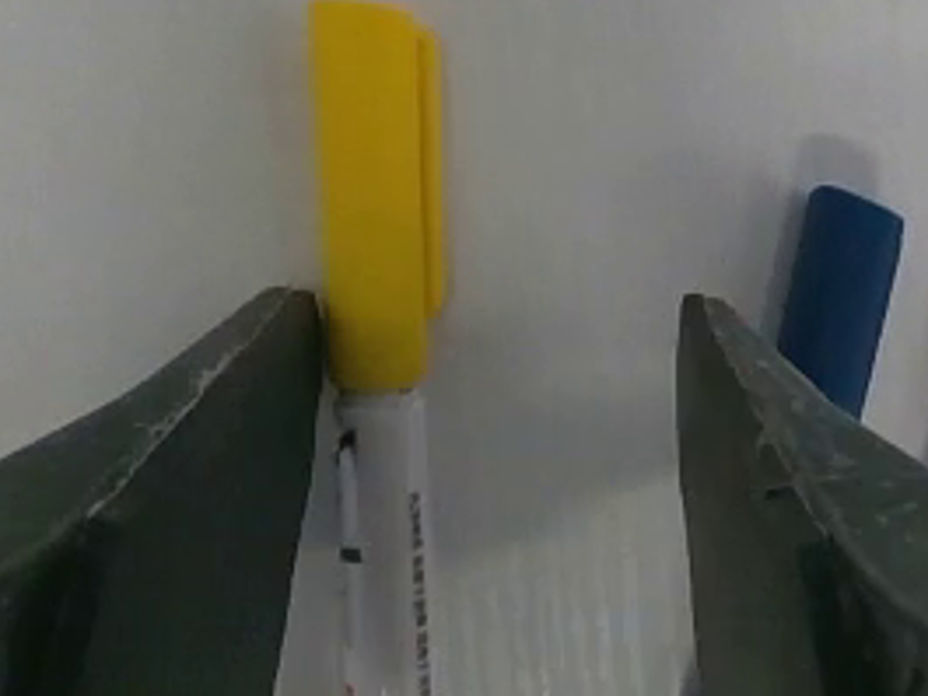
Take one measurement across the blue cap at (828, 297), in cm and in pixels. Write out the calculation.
Real size: about 1.1 cm
Edge pixels: (791, 289), (883, 309)
Size in pixels = sqrt((883 - 791)^2 + (309 - 289)^2) = 94 px
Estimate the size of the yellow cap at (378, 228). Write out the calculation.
Real size: about 4.1 cm
Edge pixels: (373, 4), (382, 388)
Size in pixels = sqrt((382 - 373)^2 + (388 - 4)^2) = 384 px
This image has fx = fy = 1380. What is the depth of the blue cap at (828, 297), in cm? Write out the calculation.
Distance from the camera = focal length * real size / size in pixels = 1380 * 1.1 / 94 = 16.1 cm
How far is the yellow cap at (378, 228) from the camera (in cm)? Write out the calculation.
Distance from the camera = focal length * real size / size in pixels = 1380 * 4.1 / 384 = 14.7 cm
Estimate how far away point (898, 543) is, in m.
0.082
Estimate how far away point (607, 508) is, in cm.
16.4
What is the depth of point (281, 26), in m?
0.148
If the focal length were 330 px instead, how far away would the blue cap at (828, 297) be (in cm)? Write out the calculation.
Distance from the camera = focal length * real size / size in pixels = 330 * 1.1 / 94 = 3.9 cm
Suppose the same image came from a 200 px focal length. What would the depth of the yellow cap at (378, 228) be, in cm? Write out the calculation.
Distance from the camera = focal length * real size / size in pixels = 200 * 4.1 / 384 = 2.1 cm
